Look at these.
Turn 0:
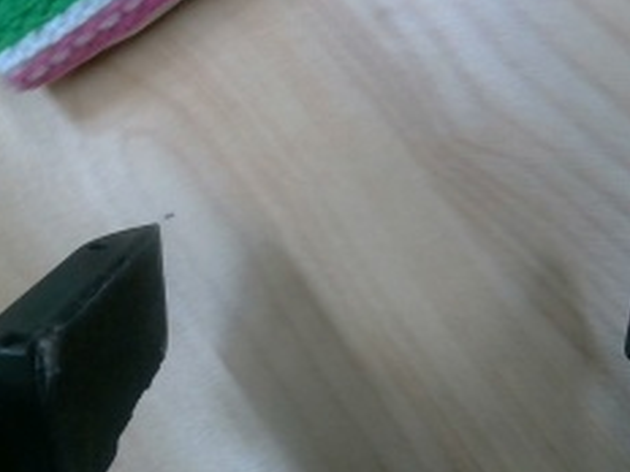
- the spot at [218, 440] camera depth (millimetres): 120
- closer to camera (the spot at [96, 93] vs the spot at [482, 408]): spot at [482, 408]
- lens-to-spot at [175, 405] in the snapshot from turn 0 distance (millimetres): 123
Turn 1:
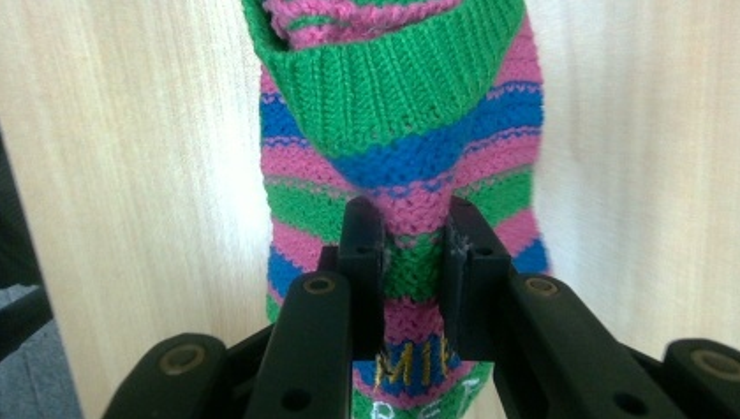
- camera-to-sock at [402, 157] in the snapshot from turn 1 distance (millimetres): 84
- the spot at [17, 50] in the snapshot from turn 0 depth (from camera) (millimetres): 120
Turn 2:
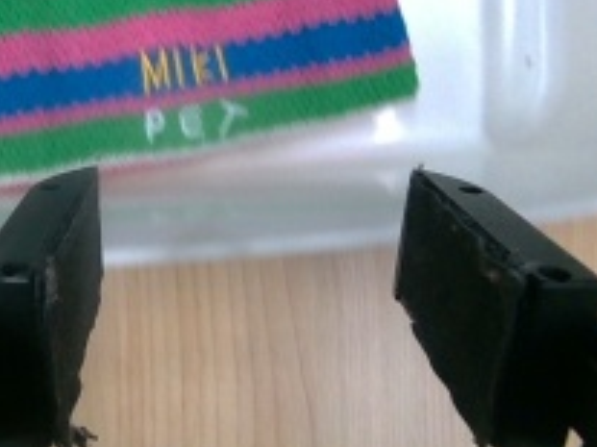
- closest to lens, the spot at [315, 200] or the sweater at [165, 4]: sweater at [165, 4]
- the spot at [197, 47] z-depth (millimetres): 212
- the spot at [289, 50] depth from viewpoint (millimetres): 219
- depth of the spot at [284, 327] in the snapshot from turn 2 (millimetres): 257
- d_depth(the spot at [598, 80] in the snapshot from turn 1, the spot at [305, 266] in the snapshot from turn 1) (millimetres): 34
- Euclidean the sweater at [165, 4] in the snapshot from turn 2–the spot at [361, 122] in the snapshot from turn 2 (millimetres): 88
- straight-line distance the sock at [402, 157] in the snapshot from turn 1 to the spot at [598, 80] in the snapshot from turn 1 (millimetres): 119
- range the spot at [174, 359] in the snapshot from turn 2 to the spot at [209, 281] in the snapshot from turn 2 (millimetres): 34
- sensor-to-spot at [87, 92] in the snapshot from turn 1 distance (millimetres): 166
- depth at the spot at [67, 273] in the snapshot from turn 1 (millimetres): 186
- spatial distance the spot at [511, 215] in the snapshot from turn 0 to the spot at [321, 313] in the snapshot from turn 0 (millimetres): 43
